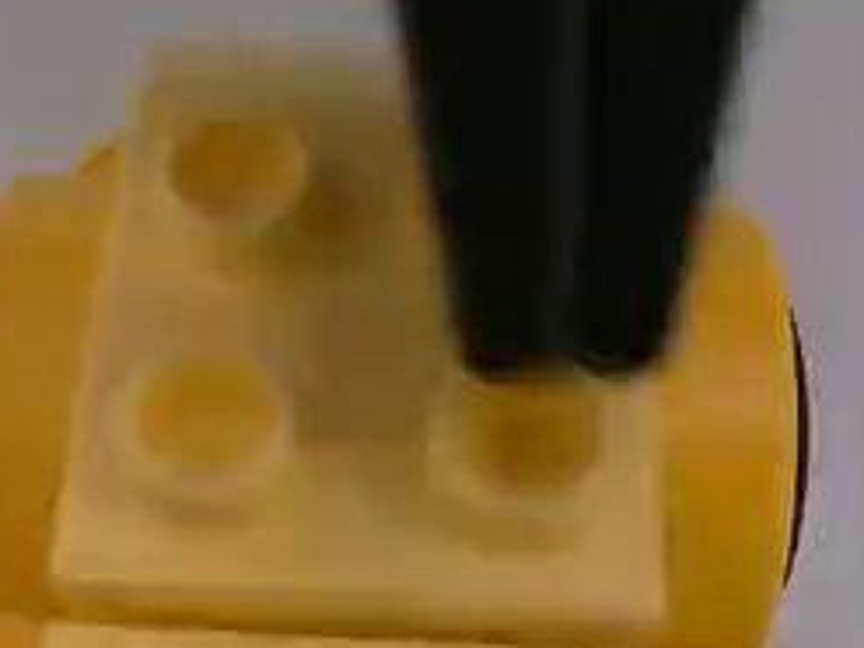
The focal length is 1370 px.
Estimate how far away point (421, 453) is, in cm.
7.5
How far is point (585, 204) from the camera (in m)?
0.062
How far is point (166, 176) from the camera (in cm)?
8.2
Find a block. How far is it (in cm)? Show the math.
Position in the image: (288, 464)
Endpoints: (356, 633), (383, 66)
Apparent span = sqrt((383 - 356)^2 + (633 - 66)^2) = 568 px
True span ≈ 3.4 cm
Depth = focal length * true span / apparent span = 1370 * 3.4 / 568 = 8.2 cm
